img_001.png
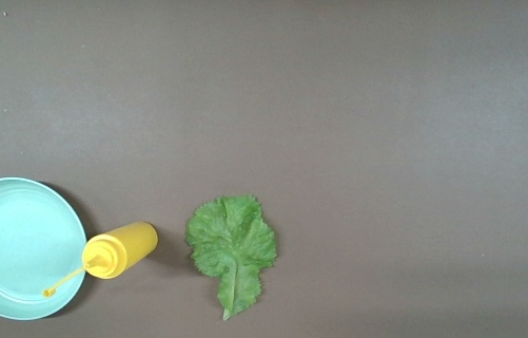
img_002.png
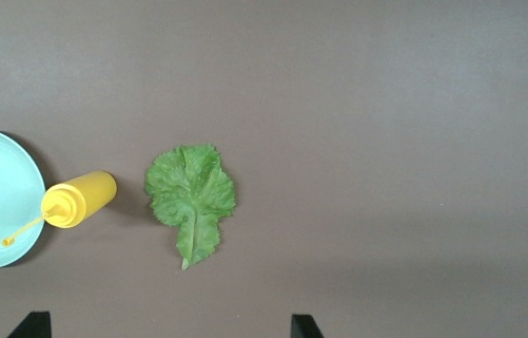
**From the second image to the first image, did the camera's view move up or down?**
Up

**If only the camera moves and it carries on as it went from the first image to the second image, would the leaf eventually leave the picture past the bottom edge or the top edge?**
The top edge

